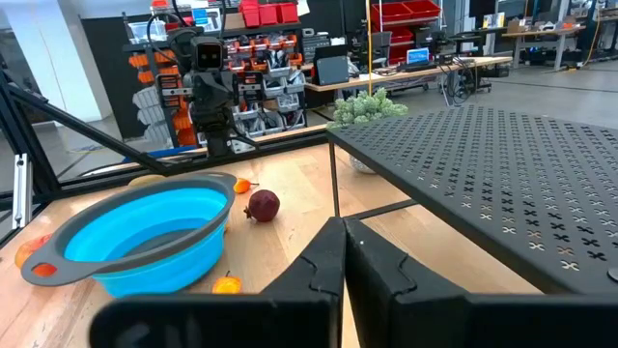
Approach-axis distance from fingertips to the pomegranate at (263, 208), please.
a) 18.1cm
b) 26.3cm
b) 26.3cm
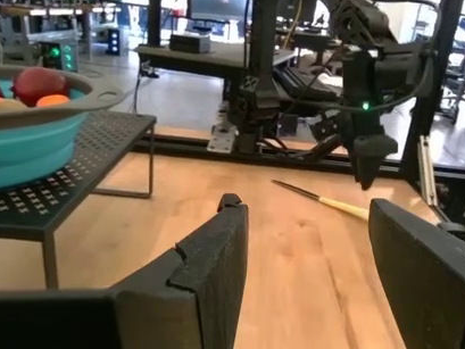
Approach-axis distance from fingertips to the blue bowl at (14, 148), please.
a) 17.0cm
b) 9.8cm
a) 17.0cm
